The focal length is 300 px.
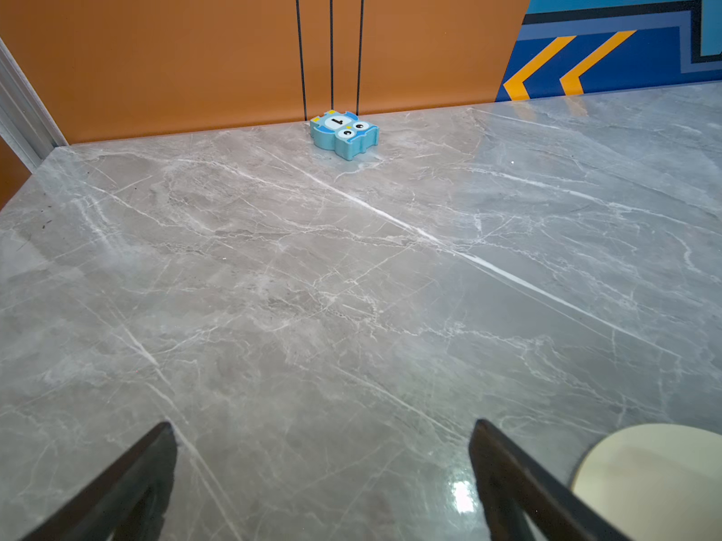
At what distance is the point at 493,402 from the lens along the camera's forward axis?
173mm

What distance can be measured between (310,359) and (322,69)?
34.9 cm

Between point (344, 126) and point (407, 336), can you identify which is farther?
point (344, 126)

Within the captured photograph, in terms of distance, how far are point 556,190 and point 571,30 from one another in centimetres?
25.5

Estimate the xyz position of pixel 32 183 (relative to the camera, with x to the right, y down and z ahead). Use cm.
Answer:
(-33.3, -8.3, 26.8)

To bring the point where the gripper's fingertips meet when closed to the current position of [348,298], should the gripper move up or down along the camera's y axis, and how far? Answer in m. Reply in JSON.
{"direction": "up", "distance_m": 0.031}

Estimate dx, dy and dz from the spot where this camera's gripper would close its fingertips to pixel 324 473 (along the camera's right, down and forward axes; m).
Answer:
(-0.007, 0.042, 0.049)

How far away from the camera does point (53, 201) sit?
0.822ft

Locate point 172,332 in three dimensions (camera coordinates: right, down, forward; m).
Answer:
(-0.121, 0.037, 0.181)

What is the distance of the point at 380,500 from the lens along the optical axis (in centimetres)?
14.1

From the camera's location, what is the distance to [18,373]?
0.156m

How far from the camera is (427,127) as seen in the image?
0.367 metres

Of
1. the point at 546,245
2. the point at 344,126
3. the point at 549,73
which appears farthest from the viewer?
the point at 549,73

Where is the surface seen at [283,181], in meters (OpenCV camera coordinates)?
(-0.077, -0.082, 0.288)

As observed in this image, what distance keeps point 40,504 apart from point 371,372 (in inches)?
6.60

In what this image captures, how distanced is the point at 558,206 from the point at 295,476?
285 mm

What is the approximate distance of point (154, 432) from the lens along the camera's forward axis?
0.083m

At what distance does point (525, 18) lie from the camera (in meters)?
0.387

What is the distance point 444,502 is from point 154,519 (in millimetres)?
119

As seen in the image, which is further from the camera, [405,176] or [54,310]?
[405,176]

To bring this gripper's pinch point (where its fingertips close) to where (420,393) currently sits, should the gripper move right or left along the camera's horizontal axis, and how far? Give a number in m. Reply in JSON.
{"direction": "right", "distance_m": 0.043}

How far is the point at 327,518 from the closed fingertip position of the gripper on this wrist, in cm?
6.7

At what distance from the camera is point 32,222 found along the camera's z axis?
9.15 inches

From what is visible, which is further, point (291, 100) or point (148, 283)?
point (291, 100)

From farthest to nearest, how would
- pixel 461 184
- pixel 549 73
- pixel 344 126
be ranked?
pixel 549 73, pixel 344 126, pixel 461 184

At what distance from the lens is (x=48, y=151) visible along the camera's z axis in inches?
12.91

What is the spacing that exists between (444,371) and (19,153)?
48.9 cm
